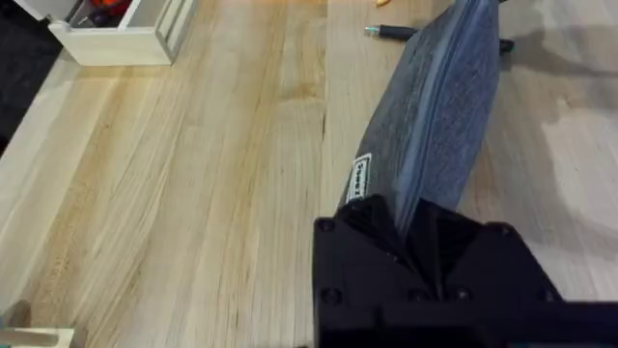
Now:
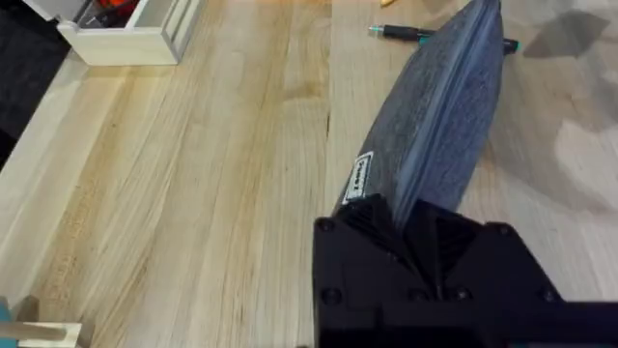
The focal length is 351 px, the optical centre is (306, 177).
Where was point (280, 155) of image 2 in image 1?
[276, 156]
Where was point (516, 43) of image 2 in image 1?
[511, 43]
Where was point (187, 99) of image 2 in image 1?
[182, 99]
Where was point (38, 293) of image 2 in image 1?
[30, 298]
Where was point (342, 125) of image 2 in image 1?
[338, 125]
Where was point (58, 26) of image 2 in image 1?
[49, 26]
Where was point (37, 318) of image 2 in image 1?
[29, 323]
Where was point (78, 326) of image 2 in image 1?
[71, 331]
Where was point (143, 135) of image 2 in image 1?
[137, 137]
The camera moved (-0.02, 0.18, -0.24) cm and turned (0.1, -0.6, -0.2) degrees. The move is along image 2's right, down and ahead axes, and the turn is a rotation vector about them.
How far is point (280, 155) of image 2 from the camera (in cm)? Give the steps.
Match in image 1: (276, 156)
Lens distortion: small
Corrected for the turn = (276, 156) rotated by (-0.1, 0.6, 0.2) degrees = (280, 157)
Disparity in y = 157 - 155 = 2 px, too small to triangulate
Estimated depth ~ 31.0 cm
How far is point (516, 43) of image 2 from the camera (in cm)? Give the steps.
Match in image 1: (511, 43)
Lens distortion: small
Corrected for the turn = (511, 43) rotated by (-0.1, 0.6, 0.2) degrees = (516, 44)
Disparity in y = 44 - 43 = 1 px, too small to triangulate
Estimated depth ~ 33.0 cm
